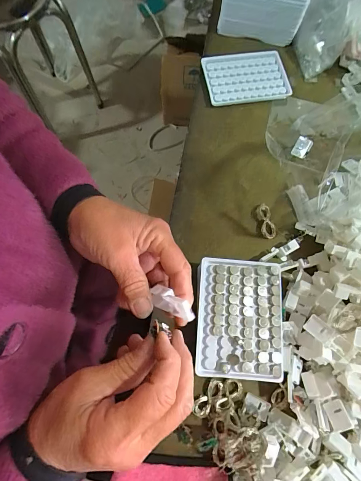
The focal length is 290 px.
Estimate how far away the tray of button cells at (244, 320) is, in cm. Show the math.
Edges: (239, 260), (239, 379)
Real size: about 13.7 cm
Size in pixels = 379 - 260 = 119 px
Distance = focal length * real size / size in pixels = 290 * 13.7 / 119 = 33.4 cm
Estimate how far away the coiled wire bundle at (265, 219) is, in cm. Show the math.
Edges: (261, 204), (270, 239)
Real size: about 5.0 cm
Size in pixels = sqrt((270 - 261)^2 + (239 - 204)^2) = 36 px
Distance = focal length * real size / size in pixels = 290 * 5.0 / 36 = 40.3 cm
